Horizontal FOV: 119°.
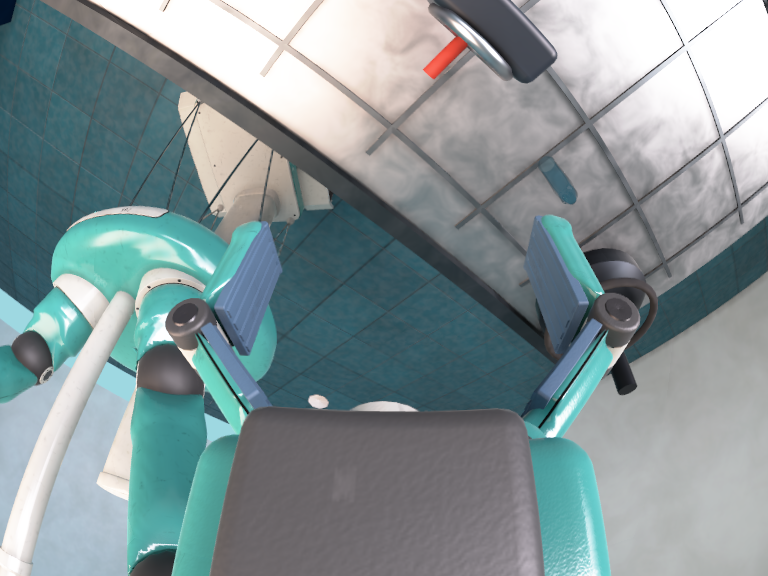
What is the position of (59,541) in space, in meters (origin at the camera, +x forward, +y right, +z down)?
(1.843, -2.962, 2.314)

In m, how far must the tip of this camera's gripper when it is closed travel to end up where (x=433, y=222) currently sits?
0.439

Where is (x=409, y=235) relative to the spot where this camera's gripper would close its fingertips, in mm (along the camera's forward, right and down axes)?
(426, 33, -63)

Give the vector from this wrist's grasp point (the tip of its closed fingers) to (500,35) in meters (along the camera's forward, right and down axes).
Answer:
(0.046, 0.065, -0.137)

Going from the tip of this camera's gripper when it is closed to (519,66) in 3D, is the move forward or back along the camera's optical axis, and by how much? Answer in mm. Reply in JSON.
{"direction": "forward", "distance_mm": 58}

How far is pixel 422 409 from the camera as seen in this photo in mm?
2731

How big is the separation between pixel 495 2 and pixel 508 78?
5.2cm

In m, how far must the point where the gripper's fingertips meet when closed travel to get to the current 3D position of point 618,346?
0.083

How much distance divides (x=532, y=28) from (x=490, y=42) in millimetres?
29

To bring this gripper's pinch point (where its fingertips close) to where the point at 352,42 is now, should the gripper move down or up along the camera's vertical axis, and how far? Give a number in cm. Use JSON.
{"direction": "up", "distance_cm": 27.9}

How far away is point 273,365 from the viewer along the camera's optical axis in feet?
7.856

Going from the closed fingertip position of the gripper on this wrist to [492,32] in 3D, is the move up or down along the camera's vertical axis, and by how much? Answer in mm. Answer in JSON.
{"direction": "up", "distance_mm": 138}

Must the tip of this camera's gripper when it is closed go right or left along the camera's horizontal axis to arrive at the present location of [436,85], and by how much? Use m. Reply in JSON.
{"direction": "right", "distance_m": 0.059}

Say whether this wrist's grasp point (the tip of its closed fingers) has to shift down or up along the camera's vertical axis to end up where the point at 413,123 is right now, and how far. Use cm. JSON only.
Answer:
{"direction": "up", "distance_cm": 19.9}

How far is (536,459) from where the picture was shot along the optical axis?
51 mm

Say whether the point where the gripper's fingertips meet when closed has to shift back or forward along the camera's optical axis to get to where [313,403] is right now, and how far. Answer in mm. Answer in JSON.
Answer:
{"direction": "back", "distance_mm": 95}

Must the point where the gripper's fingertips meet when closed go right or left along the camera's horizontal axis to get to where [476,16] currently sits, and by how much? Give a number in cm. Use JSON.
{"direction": "right", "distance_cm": 4.9}

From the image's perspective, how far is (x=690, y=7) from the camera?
0.270m

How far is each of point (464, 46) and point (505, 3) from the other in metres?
0.065

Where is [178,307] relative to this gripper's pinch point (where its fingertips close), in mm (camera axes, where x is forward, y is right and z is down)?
(-38, -67, 23)
